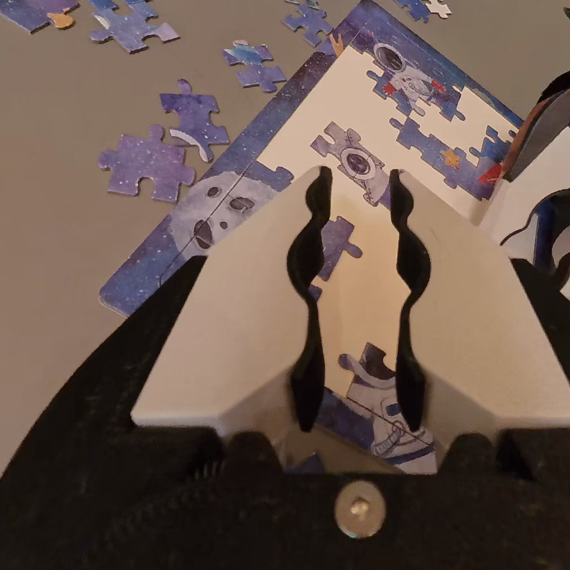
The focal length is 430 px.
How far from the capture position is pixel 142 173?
0.20 meters

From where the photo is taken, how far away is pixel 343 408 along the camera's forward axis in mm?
194

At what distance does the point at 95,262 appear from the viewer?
7.19 inches

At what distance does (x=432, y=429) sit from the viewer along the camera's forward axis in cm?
7.6

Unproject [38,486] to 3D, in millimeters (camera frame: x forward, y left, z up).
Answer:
(68, 30, -25)

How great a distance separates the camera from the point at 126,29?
22.1cm

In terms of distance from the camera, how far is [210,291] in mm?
91

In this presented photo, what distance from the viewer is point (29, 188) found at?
18.4 cm

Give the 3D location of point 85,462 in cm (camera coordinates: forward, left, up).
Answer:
(6.9, 2.5, -2.3)

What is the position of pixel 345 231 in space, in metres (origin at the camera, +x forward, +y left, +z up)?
(0.226, -0.035, 0.030)

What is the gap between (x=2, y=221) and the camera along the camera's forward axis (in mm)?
177

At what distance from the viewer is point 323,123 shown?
247 millimetres
